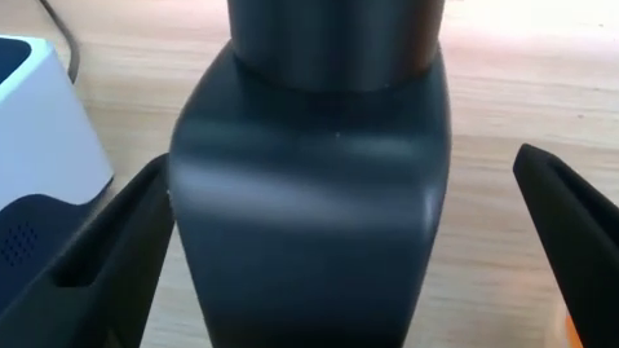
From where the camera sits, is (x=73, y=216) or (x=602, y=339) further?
(x=73, y=216)

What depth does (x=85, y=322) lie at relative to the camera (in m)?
0.069

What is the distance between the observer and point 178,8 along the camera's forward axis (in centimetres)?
36.8

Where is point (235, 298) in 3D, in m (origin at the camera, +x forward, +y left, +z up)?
(0.062, 0.011, -0.018)

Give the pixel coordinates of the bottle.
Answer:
[325,205]

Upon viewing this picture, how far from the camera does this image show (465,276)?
157 mm

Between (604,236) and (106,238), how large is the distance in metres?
0.103

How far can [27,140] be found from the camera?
139 millimetres

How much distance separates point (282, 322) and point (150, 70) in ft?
0.850

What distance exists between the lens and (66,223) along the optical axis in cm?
16.0

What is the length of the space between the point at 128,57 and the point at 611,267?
1.002ft

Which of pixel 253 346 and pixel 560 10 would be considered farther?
pixel 560 10

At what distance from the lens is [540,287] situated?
15.2cm

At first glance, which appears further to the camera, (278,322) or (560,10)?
(560,10)

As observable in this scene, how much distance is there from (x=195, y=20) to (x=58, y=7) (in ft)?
0.414

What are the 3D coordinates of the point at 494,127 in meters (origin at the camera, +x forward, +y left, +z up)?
(0.228, -0.101, 0.025)

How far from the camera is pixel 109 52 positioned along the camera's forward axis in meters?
0.307

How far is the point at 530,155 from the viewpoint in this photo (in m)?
0.115
